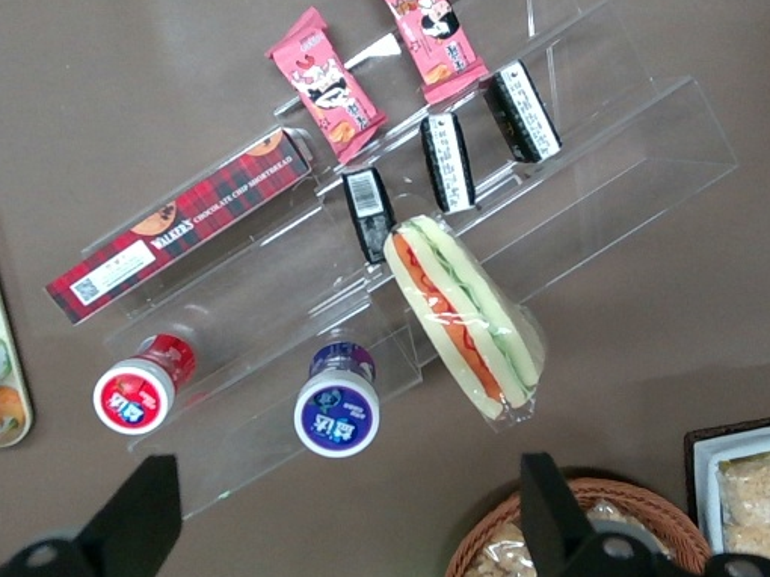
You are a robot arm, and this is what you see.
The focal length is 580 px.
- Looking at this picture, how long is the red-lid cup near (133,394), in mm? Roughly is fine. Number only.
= 92
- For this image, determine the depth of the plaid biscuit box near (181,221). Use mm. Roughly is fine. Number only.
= 463
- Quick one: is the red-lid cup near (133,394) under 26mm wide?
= no
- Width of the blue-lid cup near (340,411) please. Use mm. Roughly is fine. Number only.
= 51
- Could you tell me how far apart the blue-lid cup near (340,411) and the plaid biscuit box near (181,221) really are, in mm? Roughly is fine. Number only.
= 208
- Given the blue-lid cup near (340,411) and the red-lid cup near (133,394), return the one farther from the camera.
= red-lid cup
